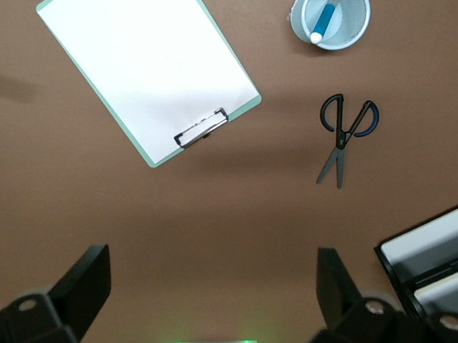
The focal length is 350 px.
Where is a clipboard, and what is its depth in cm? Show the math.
Position in the image: (131, 21)
Endpoints: (95, 91), (208, 11)
Size in the image = sqrt((208 - 95)**2 + (91 - 11)**2) = 138 px
Real size ~ 22.1 cm
Distance = focal length * real size / size in the image = 350 * 22.1 / 138 = 56.1 cm
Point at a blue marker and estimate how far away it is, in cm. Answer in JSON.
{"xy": [325, 16], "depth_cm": 47.7}
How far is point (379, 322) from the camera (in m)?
0.098
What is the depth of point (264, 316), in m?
0.678
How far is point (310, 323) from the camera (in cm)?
68.4
